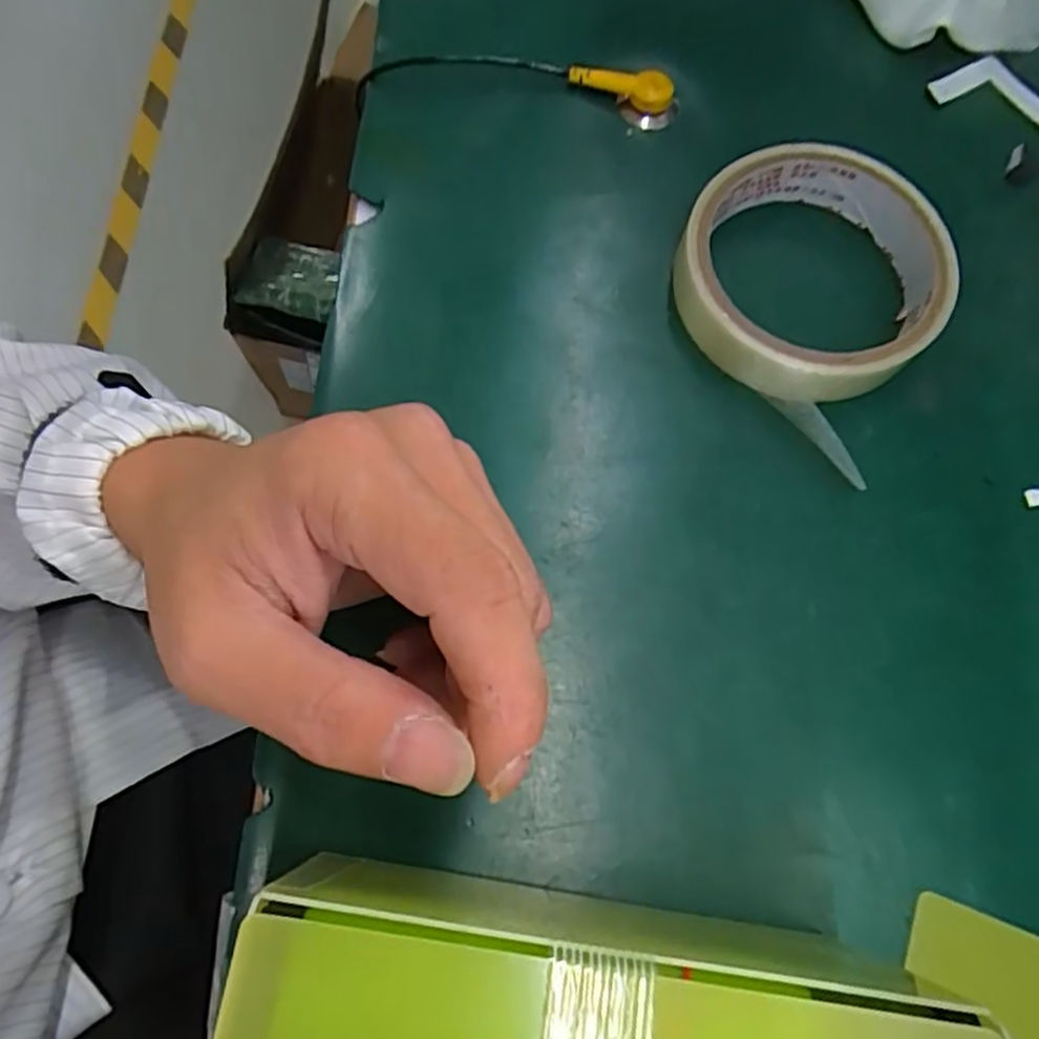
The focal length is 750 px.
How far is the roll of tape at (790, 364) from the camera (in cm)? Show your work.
Edges: (886, 164), (767, 402)
True span ≈ 9.3 cm
Span in the image = √((886 - 767)² + (402 - 164)²) = 266 px
Distance from the camera = focal length · true span / span in the image = 750 · 9.3 / 266 = 26.2 cm
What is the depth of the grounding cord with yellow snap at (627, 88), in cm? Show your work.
Edges: (359, 82), (675, 98)
True span ≈ 12.4 cm
Span in the image = √((675 - 359)² + (98 - 82)²) = 316 px
Distance from the camera = focal length · true span / span in the image = 750 · 12.4 / 316 = 29.4 cm
